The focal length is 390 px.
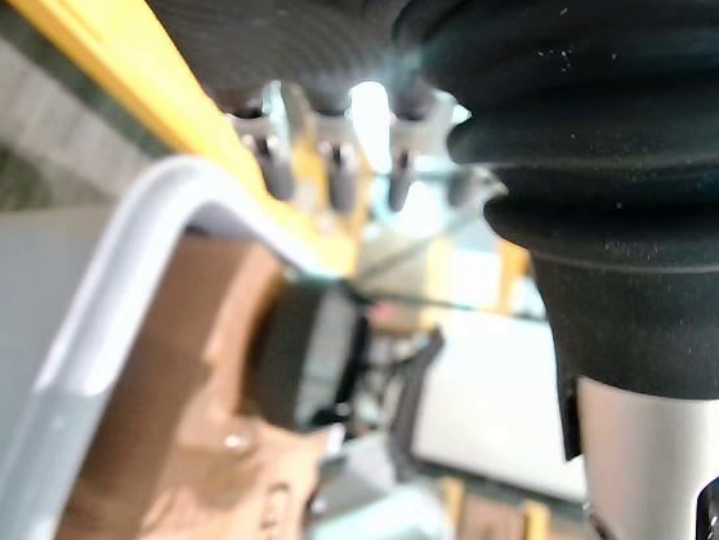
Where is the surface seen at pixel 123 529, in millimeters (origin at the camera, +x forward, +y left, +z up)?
(211, 132, -144)

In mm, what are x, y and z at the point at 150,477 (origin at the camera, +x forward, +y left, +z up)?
(221, 121, -120)

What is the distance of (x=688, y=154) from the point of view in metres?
0.048

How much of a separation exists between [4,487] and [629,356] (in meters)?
0.247

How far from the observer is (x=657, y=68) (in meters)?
0.049

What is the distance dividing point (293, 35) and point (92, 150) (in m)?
0.767

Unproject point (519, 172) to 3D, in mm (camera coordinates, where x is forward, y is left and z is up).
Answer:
(69, -28, 17)

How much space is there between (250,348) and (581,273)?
25.2 centimetres

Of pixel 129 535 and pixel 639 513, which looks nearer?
pixel 639 513

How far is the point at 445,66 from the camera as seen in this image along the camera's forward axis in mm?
66

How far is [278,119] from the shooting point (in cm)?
12.8

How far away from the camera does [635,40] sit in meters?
0.048

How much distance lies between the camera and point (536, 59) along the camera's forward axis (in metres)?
0.055

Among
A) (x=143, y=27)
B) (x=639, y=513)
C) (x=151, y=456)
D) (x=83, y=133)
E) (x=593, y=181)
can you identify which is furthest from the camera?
(x=83, y=133)

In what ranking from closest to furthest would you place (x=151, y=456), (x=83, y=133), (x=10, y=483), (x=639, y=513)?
(x=639, y=513)
(x=10, y=483)
(x=151, y=456)
(x=83, y=133)

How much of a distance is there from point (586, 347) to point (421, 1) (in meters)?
0.071

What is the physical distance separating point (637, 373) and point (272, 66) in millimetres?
100

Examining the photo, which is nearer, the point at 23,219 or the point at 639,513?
the point at 639,513

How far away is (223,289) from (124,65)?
409mm

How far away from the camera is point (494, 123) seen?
63 mm

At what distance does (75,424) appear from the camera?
0.184 metres

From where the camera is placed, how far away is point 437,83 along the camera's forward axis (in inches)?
2.82

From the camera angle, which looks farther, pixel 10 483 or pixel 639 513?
pixel 10 483
